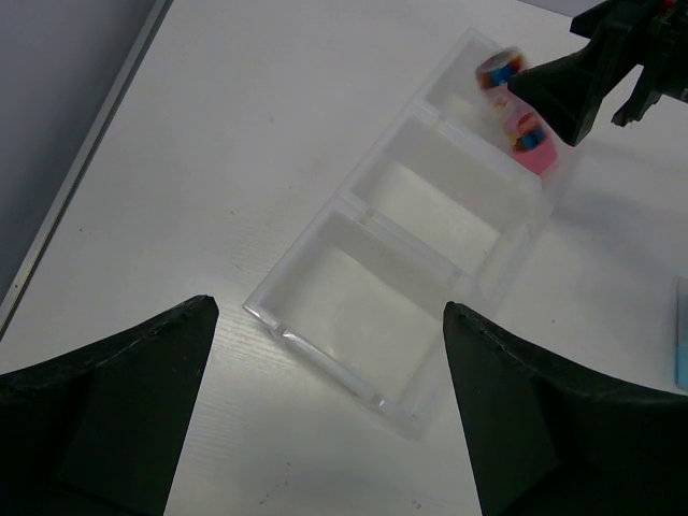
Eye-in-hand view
From the viewpoint of this shot, is the point at (686, 220) under 230 mm away? Yes or no?
Answer:
no
Can you tell how far the point at (427, 341) is from the camera? Roughly is fine.
Answer:
I'd say 405 mm.
Compute the norm of the vector from the point at (13, 116) to the point at (674, 287). Roughly is fine.
Answer:
Roughly 706 mm.
Estimate how far from the lens the point at (220, 248) is. Roughly is fine.
Answer:
It's roughly 405 mm from the lens.
Range to the point at (41, 493)? Roughly is fine.
Answer:
Estimated at 70 mm.
